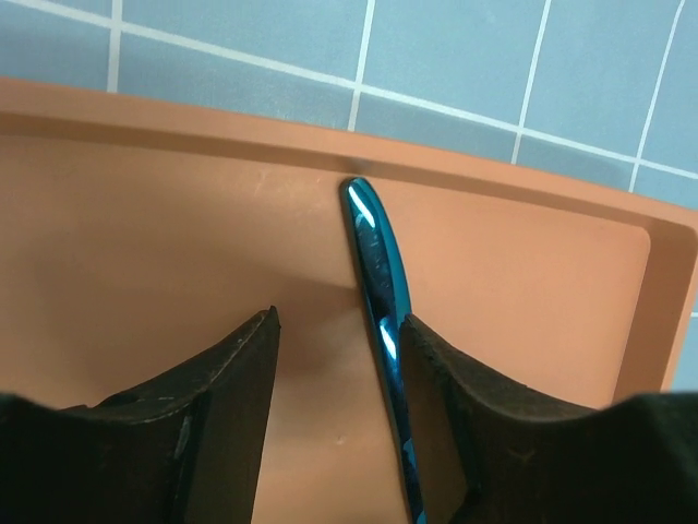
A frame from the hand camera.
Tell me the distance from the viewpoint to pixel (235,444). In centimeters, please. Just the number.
9.5

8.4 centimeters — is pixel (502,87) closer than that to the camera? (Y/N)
N

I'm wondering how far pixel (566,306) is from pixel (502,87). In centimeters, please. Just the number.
10.4

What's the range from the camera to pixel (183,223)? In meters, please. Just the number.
0.134

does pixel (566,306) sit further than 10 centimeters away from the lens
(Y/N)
Y

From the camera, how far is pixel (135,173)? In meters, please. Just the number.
0.126

